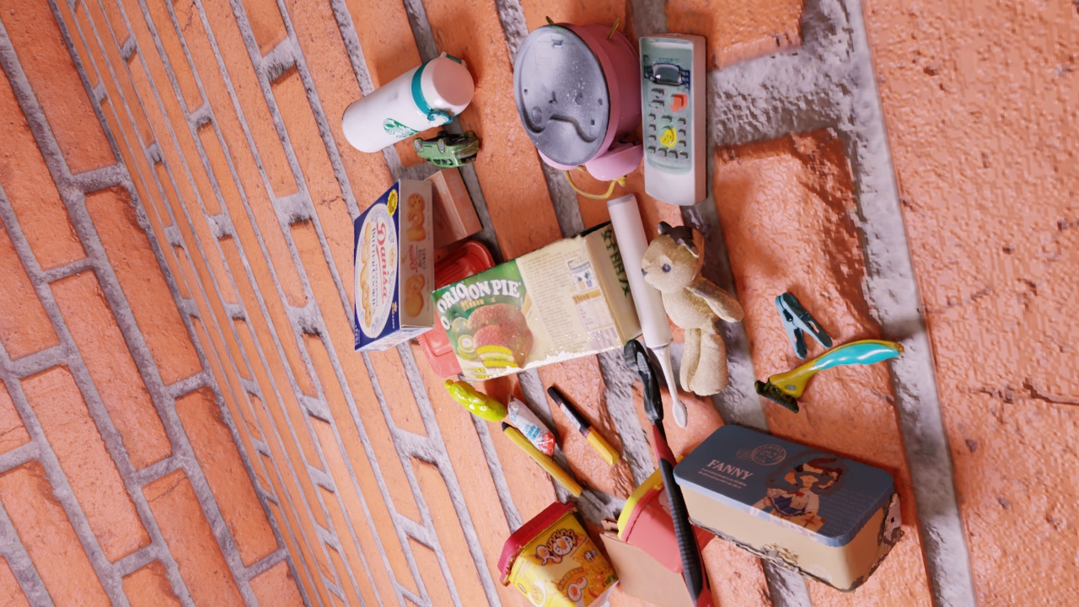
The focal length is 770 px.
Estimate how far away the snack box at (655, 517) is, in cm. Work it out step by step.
Edges: (640, 485), (702, 548)
Physical size parallel to the image plane ≈ 8.8 cm
Apparent size = √((702 − 640)² + (548 − 485)²) = 88 px
Depth = focal length × physical size / apparent size = 770 × 8.8 / 88 = 77.0 cm
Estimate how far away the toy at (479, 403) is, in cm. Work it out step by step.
Edges: (444, 383), (505, 419)
Physical size parallel to the image plane ≈ 9.3 cm
Apparent size = √((505 − 444)² + (419 − 383)²) = 71 px
Depth = focal length × physical size / apparent size = 770 × 9.3 / 71 = 100.9 cm
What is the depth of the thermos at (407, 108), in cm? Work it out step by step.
Edges: (346, 138), (471, 74)
Physical size parallel to the image plane ≈ 16.1 cm
Apparent size = √((471 − 346)² + (138 − 74)²) = 140 px
Depth = focal length × physical size / apparent size = 770 × 16.1 / 140 = 88.6 cm
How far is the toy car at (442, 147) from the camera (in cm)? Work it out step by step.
Edges: (413, 147), (479, 147)
Physical size parallel to the image plane ≈ 7.4 cm
Apparent size = 479 − 413 = 66 px
Depth = focal length × physical size / apparent size = 770 × 7.4 / 66 = 86.3 cm
